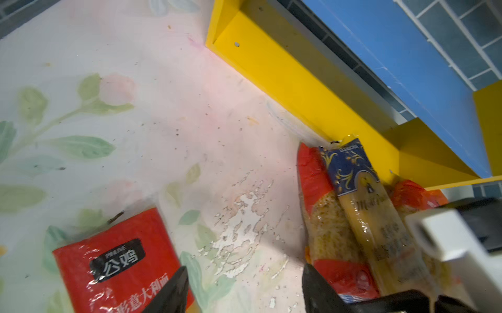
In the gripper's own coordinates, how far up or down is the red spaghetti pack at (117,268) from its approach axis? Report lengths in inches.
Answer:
2 in down
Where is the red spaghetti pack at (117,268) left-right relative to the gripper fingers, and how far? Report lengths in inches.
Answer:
4 in left
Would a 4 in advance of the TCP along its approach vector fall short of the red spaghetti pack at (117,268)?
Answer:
no
